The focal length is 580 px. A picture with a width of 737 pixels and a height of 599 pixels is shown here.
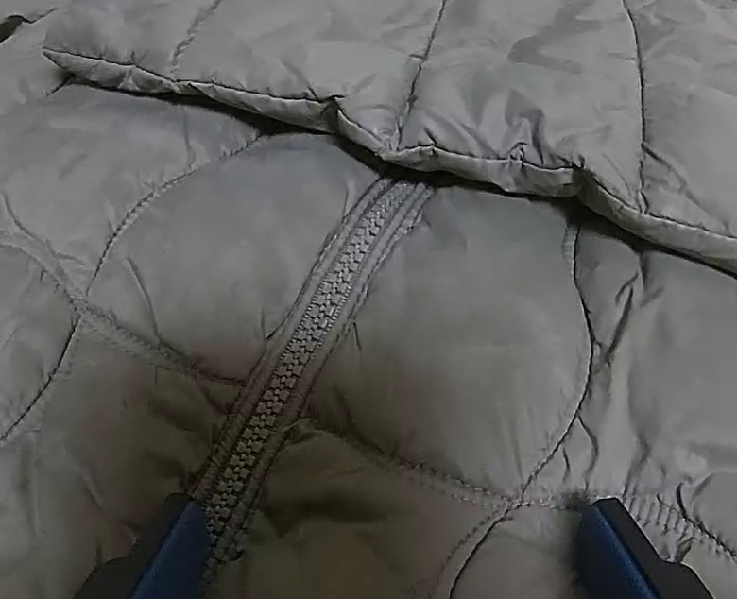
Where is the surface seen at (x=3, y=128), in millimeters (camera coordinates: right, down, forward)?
(-130, -63, 171)

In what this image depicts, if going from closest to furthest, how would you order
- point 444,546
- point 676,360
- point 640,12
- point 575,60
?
point 444,546, point 676,360, point 575,60, point 640,12

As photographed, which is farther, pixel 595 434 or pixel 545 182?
pixel 545 182

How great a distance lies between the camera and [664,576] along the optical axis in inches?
2.97

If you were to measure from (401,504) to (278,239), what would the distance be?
0.237 feet

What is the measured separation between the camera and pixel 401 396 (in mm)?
116

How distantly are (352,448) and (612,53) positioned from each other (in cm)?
15.4

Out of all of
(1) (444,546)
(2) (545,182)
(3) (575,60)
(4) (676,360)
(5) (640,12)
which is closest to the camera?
(1) (444,546)

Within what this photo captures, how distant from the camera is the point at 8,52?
21.6 cm

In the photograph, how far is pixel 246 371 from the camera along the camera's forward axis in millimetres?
122

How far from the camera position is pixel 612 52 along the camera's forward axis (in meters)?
0.17

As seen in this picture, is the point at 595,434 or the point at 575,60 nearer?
the point at 595,434

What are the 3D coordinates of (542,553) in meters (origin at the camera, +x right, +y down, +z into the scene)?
(0.032, 0.046, 0.095)

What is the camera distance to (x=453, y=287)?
0.13m

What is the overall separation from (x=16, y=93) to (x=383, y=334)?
184mm

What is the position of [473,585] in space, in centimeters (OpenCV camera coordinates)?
(1.8, 5.0, 9.1)

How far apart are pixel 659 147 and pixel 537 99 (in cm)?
3.7

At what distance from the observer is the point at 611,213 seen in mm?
140

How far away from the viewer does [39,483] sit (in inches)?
4.05

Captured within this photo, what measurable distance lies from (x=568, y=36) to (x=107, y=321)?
17.1 centimetres

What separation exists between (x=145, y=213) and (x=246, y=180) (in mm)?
29

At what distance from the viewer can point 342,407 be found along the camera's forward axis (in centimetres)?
11.6

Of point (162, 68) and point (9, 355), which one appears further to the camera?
point (162, 68)
